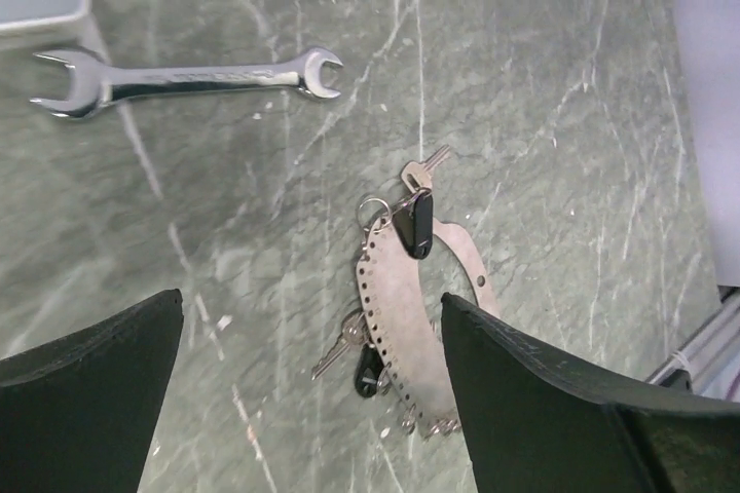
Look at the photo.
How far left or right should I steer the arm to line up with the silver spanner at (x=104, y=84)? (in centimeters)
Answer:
10.8 centimetres to the left
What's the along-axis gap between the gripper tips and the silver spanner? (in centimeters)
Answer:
12.2 centimetres
